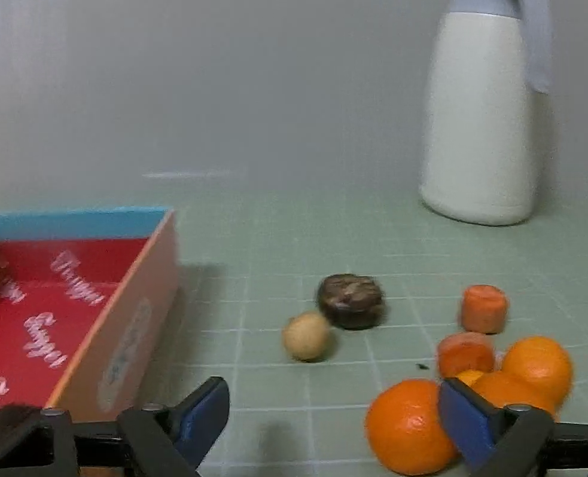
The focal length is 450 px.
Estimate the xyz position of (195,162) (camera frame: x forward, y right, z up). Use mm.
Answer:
(537, -122, 94)

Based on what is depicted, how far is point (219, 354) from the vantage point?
24.3cm

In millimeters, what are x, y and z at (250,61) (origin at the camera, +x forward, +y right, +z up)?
(494, -54, 207)

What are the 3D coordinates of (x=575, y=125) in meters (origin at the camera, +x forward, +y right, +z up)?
(0.502, 0.373, 0.161)

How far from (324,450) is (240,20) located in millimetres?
464

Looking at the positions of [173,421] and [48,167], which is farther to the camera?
[48,167]

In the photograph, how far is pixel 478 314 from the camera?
249 millimetres

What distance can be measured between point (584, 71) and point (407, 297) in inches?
17.46

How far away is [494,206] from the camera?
410 millimetres

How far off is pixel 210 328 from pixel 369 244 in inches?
6.80

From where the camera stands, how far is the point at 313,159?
534mm

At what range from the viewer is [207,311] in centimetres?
28.4

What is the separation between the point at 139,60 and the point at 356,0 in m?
0.27

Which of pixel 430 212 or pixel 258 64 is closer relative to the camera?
pixel 430 212

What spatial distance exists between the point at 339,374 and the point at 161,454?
0.522 ft

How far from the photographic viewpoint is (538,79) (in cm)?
31.8

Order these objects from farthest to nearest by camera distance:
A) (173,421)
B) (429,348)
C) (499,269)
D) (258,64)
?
1. (258,64)
2. (499,269)
3. (429,348)
4. (173,421)

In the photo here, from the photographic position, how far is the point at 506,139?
383mm

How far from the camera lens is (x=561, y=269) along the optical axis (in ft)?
1.09

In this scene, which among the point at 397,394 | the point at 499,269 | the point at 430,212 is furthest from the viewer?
the point at 430,212

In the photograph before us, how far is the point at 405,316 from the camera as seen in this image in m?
0.28

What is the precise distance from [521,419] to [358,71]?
0.47m

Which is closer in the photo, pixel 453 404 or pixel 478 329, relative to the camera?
pixel 453 404
